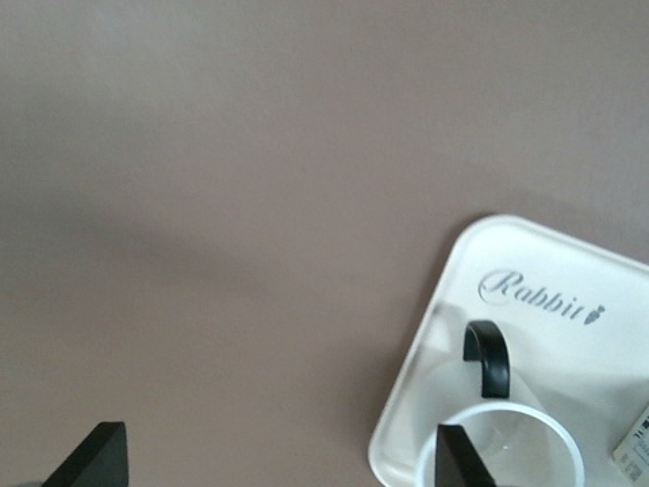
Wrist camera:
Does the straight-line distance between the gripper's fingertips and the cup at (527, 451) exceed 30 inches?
nope
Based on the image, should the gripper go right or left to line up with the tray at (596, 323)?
right
